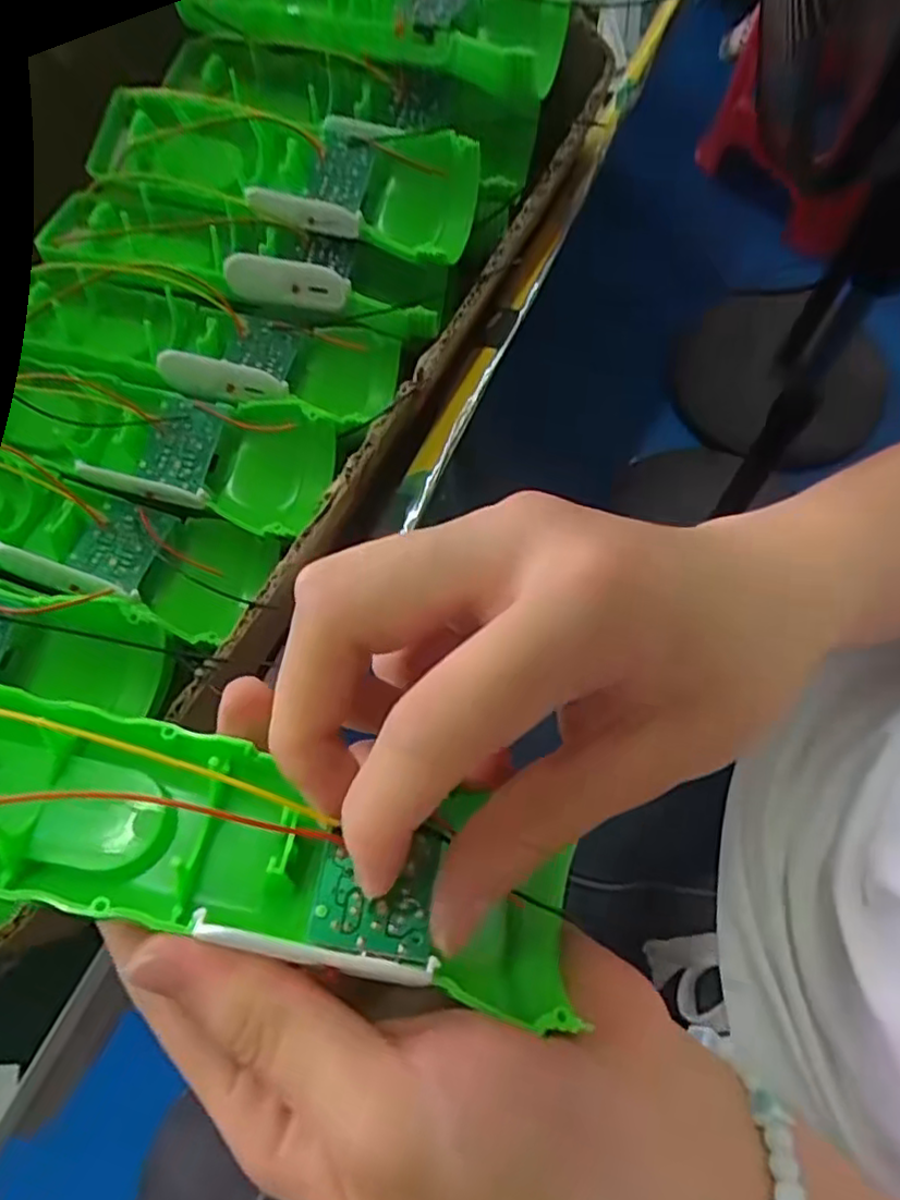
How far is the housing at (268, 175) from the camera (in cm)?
28.7
